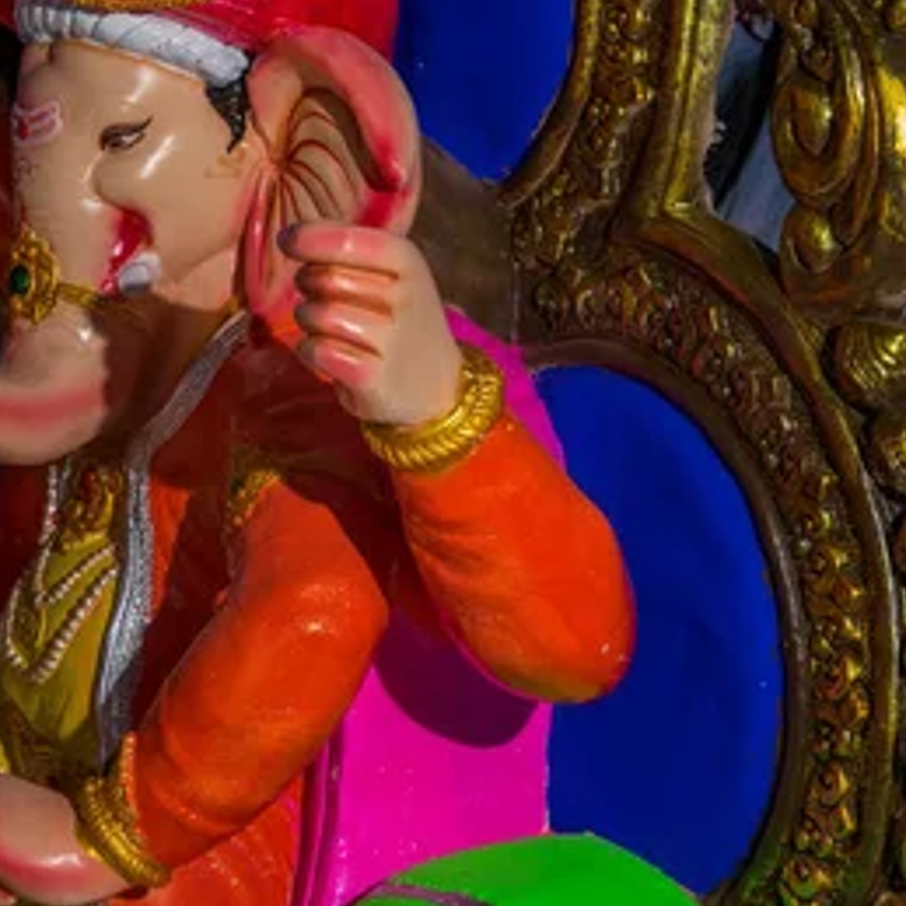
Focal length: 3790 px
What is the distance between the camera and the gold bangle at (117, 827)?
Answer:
about 82.4 inches
